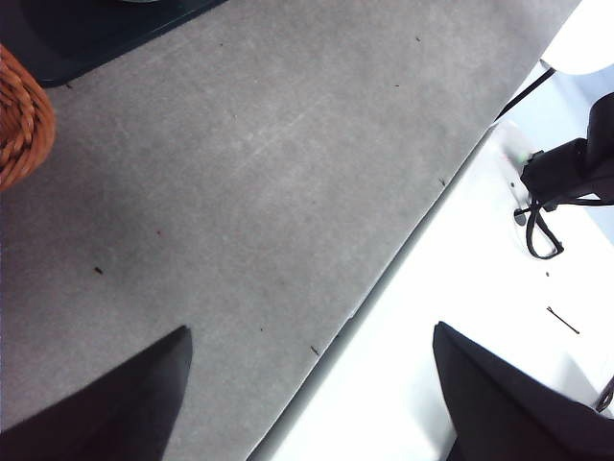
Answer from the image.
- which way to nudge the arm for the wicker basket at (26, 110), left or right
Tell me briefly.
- Left, I think.
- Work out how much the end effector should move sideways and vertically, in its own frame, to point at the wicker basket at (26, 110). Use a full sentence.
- Move the gripper 140 millimetres to the left and 51 millimetres up.
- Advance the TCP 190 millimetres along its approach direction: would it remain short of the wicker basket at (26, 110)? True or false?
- false
